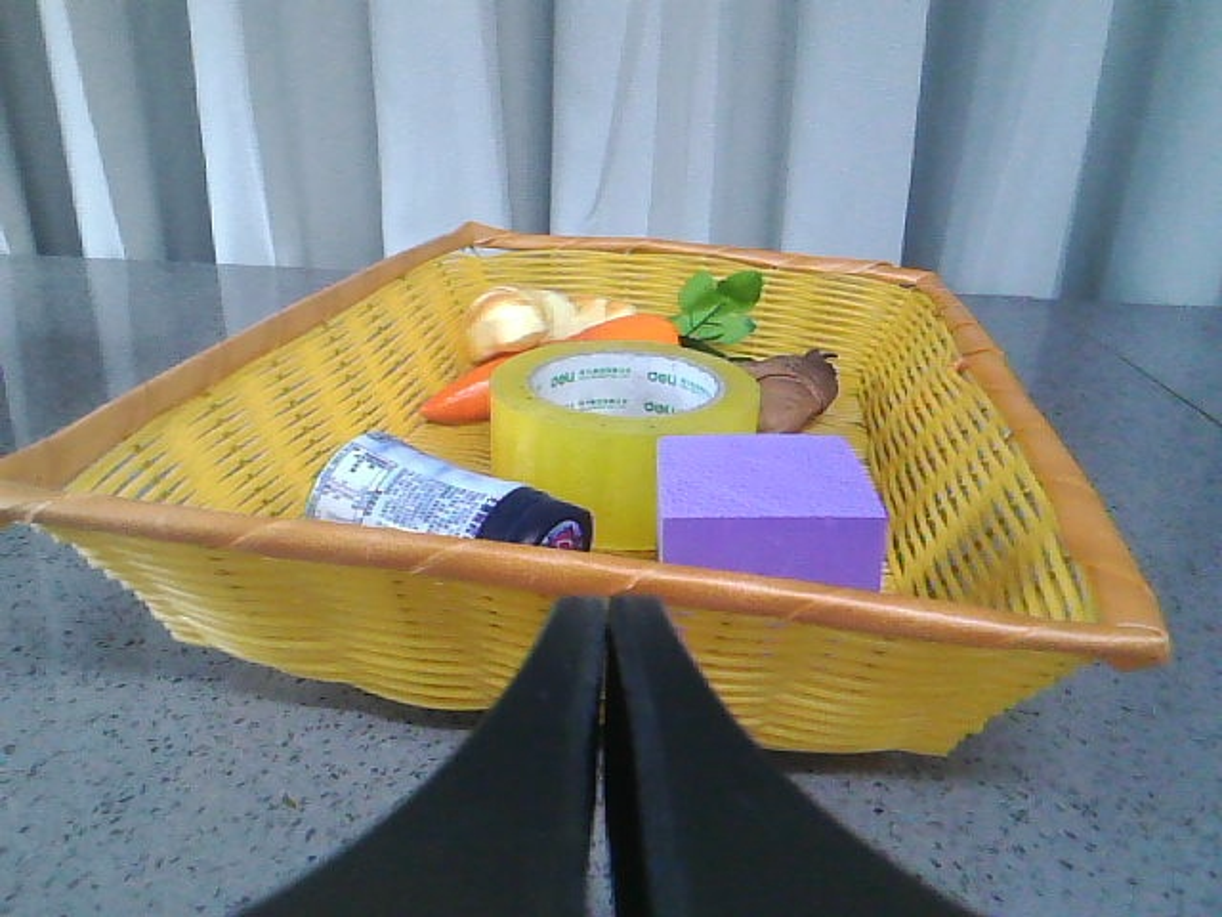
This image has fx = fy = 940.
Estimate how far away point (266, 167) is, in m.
0.755
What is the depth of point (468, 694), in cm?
26.1
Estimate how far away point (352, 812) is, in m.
0.248
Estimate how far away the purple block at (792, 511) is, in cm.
25.4
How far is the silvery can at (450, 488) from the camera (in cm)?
28.8
